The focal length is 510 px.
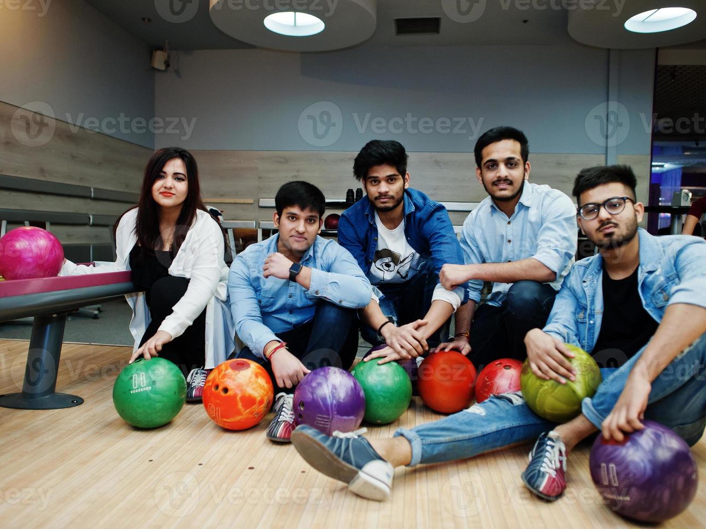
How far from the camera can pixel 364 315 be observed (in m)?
2.17

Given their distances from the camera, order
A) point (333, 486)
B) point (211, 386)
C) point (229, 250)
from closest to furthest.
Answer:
point (333, 486) < point (211, 386) < point (229, 250)

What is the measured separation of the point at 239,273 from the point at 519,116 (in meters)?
5.11

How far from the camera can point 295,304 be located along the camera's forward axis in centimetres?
217

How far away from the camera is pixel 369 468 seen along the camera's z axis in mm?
1296

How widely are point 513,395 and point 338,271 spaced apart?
2.83ft

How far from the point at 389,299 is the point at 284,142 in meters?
4.54

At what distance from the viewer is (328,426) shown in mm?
1617

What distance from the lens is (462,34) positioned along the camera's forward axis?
5901 mm

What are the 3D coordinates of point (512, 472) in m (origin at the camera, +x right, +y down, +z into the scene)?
(0.47, 0.61, 1.51)

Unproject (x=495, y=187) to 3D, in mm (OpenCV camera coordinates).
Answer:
(612, -332, 2201)

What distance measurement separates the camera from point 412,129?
20.9ft

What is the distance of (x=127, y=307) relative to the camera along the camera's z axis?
520 cm

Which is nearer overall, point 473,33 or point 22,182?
point 22,182

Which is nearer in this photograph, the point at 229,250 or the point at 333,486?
the point at 333,486

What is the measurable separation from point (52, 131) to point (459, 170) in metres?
4.41

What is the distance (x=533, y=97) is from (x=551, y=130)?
45cm

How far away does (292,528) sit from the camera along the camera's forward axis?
1.21 meters

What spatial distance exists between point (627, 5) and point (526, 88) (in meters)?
1.81

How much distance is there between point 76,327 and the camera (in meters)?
3.88

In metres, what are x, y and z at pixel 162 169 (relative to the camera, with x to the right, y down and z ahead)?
(-0.84, -0.42, 2.26)

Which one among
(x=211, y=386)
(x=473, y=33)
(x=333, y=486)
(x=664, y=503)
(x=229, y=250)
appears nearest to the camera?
(x=664, y=503)

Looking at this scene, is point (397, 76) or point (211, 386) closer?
point (211, 386)
